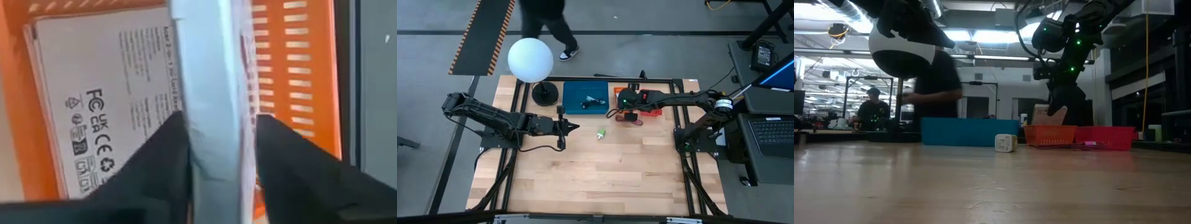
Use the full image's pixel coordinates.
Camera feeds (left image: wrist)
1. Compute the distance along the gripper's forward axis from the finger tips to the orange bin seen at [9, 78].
10 mm
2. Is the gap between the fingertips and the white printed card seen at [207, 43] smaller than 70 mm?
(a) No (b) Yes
(b) Yes
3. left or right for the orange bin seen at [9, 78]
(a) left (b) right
(a) left
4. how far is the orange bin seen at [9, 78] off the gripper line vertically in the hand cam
15 mm up
